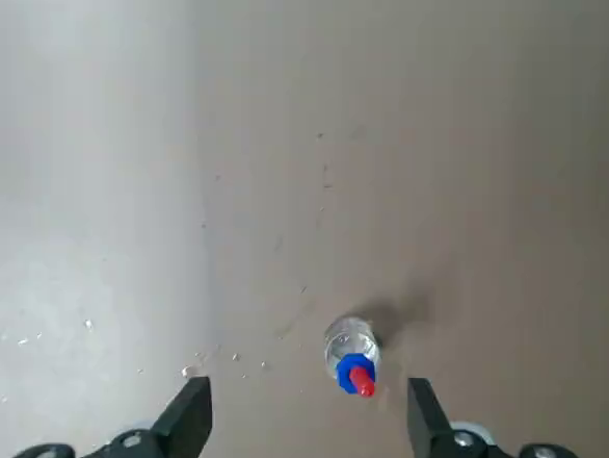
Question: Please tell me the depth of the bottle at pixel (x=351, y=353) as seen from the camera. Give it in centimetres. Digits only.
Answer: 36.7

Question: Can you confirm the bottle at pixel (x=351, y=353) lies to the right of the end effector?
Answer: yes

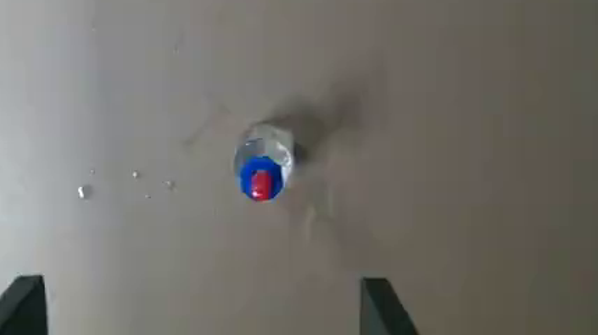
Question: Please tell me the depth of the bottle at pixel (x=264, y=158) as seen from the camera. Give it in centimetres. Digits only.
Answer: 43.2

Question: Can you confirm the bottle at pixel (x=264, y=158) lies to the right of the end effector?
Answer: yes

